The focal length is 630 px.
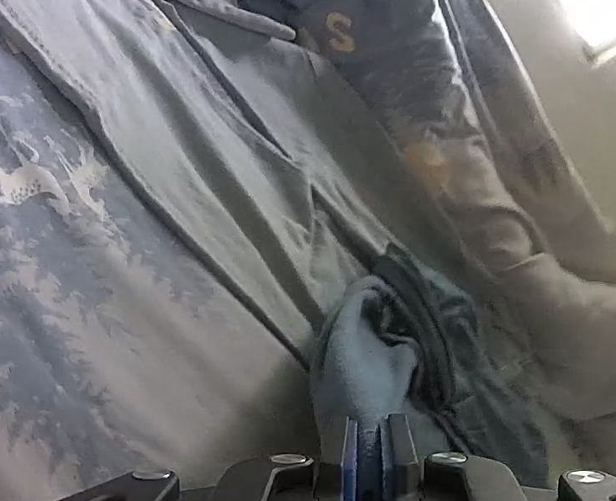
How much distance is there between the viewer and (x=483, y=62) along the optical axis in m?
1.01

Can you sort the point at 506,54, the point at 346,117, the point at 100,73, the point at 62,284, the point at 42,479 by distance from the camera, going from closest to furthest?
the point at 42,479, the point at 62,284, the point at 100,73, the point at 346,117, the point at 506,54

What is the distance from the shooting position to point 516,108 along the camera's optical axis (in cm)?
103.8

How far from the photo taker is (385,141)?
828 millimetres

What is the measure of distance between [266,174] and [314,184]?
72 millimetres

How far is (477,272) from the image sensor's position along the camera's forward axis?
0.87 m

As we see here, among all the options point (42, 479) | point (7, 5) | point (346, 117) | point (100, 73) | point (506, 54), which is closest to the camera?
point (42, 479)

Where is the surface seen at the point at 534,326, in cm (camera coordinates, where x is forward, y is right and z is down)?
(92.3, 35.0, 11.6)

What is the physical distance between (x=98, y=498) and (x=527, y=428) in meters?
0.73

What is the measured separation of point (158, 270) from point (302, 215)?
9.58 inches

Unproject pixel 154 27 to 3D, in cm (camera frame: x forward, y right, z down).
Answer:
(52.5, -13.9, -19.9)

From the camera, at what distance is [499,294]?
88.9 centimetres

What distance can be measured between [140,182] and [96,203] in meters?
0.05

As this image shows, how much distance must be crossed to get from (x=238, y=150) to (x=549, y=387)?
2.541ft

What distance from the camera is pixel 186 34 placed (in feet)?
1.89

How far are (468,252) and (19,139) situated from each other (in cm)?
68.7

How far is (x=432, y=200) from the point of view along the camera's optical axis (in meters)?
0.85

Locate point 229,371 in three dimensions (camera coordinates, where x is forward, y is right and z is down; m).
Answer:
(0.336, -0.043, 0.065)

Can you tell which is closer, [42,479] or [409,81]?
[42,479]

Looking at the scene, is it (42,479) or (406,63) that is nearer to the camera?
(42,479)

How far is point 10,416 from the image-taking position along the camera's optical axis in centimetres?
20.4

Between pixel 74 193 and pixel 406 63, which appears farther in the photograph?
pixel 406 63

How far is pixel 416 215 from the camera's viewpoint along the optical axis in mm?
839
